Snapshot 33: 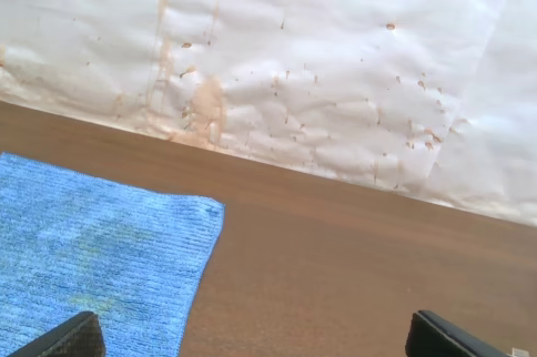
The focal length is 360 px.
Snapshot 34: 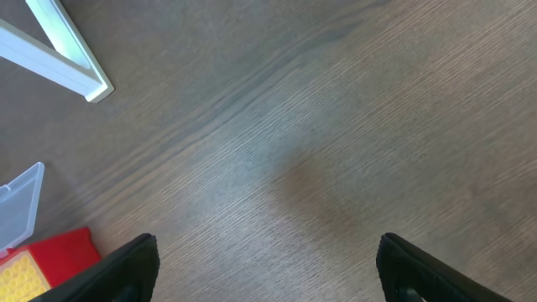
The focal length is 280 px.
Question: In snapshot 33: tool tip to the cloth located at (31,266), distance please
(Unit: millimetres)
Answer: roughly 289 mm

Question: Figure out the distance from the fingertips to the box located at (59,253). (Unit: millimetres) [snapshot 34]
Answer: roughly 229 mm

